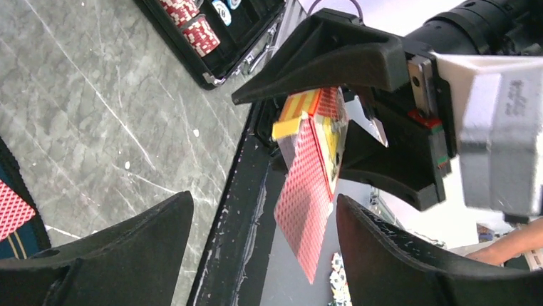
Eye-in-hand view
Prompt: The thin red-backed card at (2, 211): left or right of the hand?
Response: left

Prompt: How far must I push the gripper forward so the fingertips line up with the thin red-backed card at (2, 211)? No need to be exact.
Response: 4 centimetres

